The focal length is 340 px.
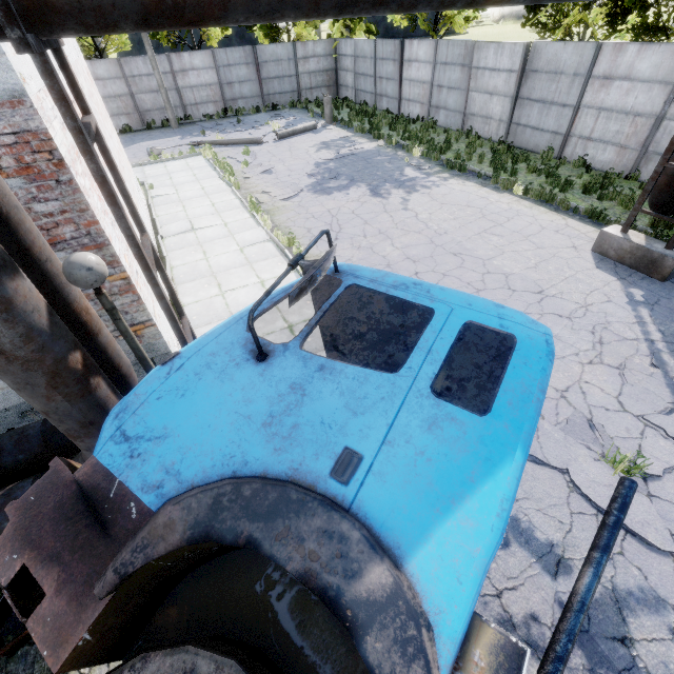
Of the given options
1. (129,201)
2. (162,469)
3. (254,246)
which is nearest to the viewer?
(162,469)

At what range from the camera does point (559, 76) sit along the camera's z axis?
13094 millimetres

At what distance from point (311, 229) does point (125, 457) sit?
964cm

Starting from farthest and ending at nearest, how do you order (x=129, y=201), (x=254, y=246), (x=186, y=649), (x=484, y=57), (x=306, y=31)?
(x=306, y=31) > (x=484, y=57) > (x=254, y=246) > (x=129, y=201) > (x=186, y=649)

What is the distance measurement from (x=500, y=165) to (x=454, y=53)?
8039 mm

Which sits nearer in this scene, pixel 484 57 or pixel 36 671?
pixel 36 671

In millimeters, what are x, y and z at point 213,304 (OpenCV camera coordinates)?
(-2949, -765, 8031)

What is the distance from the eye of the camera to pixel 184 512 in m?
1.68

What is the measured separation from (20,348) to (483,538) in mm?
3291

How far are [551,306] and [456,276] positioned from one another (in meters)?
2.16

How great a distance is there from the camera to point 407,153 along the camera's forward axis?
16.0m

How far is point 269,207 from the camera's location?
1207 centimetres

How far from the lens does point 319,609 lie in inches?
70.4

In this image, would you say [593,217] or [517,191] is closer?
[593,217]

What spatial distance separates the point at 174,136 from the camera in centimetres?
2094

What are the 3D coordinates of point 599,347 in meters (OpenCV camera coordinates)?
(5.01, 0.19, 6.43)

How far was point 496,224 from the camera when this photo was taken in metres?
10.2

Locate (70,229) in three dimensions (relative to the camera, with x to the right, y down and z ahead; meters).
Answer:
(-3.18, -1.29, 4.02)

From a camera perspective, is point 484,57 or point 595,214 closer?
point 595,214

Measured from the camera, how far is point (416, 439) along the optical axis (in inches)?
70.7

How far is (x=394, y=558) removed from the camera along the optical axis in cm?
149

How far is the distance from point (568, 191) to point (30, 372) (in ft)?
48.3

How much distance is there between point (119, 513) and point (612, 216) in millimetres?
13551
